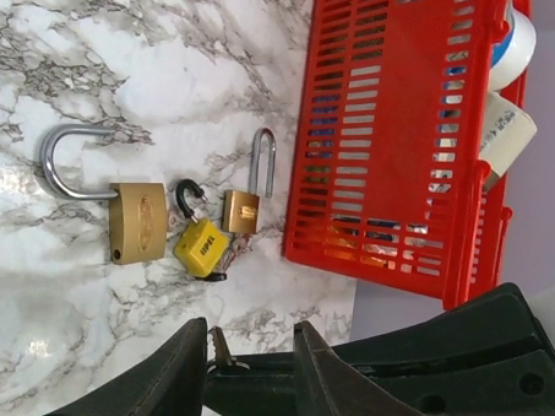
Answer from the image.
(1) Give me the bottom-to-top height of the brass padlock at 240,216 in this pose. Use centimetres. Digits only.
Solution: 1.6
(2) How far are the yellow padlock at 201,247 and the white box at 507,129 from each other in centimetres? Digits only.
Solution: 47.3
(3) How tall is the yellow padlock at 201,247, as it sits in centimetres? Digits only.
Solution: 3.0
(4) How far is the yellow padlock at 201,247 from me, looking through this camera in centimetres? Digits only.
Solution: 45.6
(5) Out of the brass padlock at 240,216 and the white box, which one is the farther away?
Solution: white box
